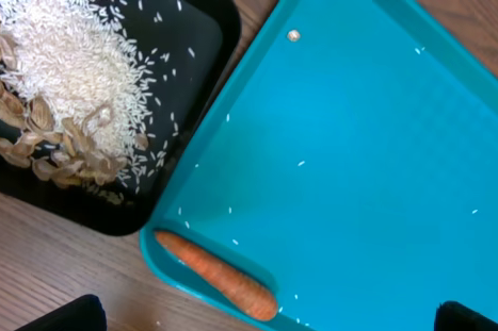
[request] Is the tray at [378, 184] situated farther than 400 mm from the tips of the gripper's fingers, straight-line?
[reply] No.
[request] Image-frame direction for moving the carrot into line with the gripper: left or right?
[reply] Right.
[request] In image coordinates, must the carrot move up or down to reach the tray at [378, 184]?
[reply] Up.
